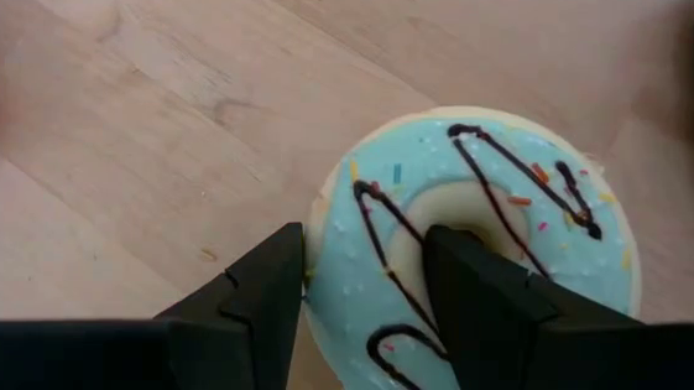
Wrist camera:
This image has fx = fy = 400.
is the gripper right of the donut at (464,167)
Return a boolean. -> False
